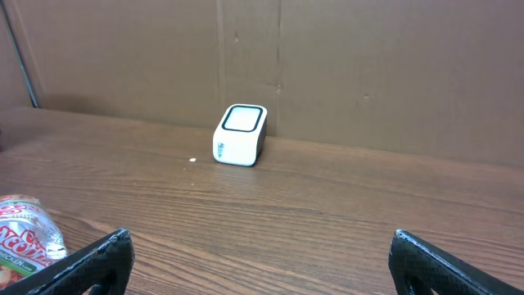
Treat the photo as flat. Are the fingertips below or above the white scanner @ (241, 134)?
The fingertips appear below the white scanner @ (241, 134) in the photo.

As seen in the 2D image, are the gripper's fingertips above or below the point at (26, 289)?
In the 2D image, the gripper's fingertips are above the point at (26, 289).

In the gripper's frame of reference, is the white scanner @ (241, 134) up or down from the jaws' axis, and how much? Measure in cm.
You'd move 12.0 cm down.

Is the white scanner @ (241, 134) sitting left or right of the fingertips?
Going by the photo, left.

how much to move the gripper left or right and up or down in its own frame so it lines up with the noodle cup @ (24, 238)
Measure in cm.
You'd move 21.3 cm left and 10.2 cm down.

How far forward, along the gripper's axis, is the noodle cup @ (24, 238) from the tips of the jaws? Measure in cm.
Approximately 10.8 cm.

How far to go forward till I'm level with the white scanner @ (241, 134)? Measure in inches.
Around 15.8 in to go.

